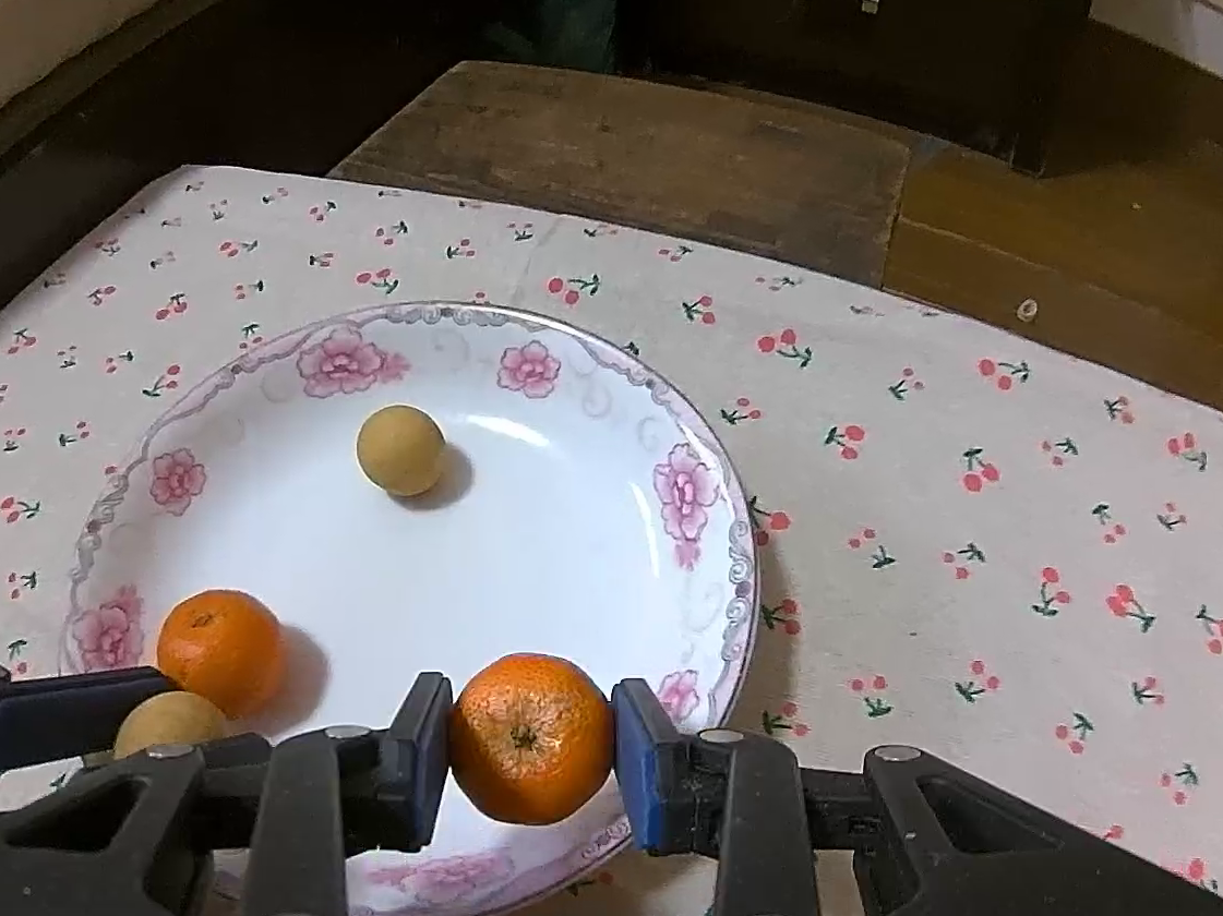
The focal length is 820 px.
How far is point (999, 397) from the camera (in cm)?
24.9
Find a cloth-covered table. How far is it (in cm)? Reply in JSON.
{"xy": [1009, 533], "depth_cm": 22.3}
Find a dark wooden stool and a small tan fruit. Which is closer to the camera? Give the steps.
Dark wooden stool: at (627, 142), depth ≈ 38.4 cm
Small tan fruit: at (398, 449), depth ≈ 23.1 cm
Depths: 23.1 < 38.4
Closer: small tan fruit
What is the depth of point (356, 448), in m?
0.24
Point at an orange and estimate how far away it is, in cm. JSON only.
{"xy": [218, 648], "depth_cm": 18.9}
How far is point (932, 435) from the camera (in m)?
0.25
